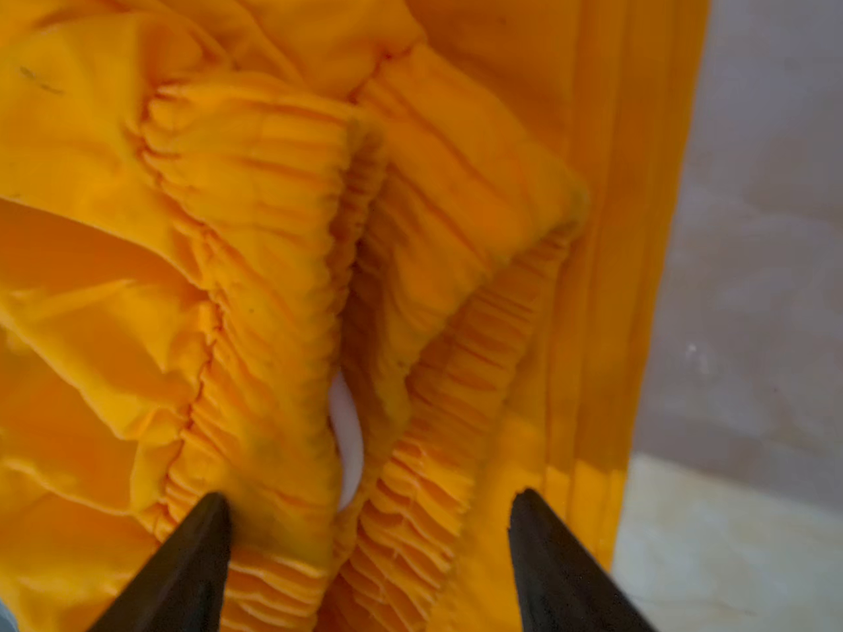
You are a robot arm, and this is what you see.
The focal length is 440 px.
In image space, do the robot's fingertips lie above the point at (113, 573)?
yes
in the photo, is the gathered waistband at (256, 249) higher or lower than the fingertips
higher
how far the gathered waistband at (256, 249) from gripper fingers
2.3in
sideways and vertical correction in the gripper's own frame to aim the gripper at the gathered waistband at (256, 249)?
left: 0.7in; up: 2.2in
